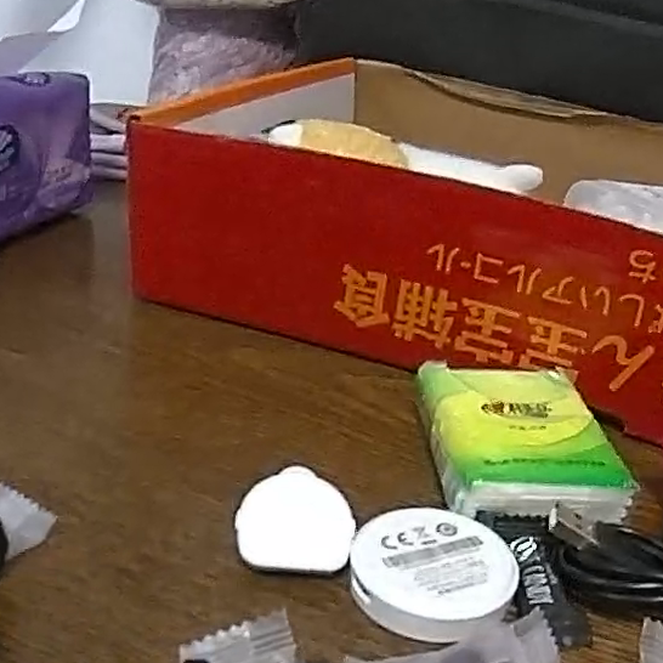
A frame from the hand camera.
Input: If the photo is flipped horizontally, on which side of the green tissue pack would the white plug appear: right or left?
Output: right
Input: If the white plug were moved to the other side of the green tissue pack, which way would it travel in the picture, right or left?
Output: right
